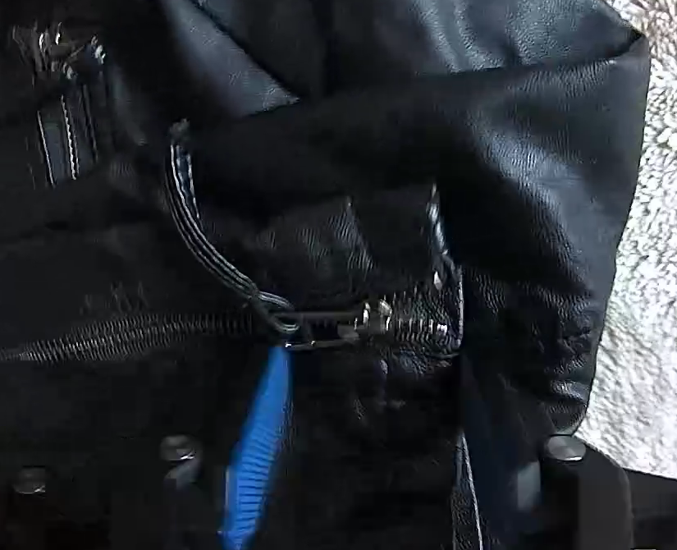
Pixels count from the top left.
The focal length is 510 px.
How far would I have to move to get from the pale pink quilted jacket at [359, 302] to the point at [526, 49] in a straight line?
not in this picture

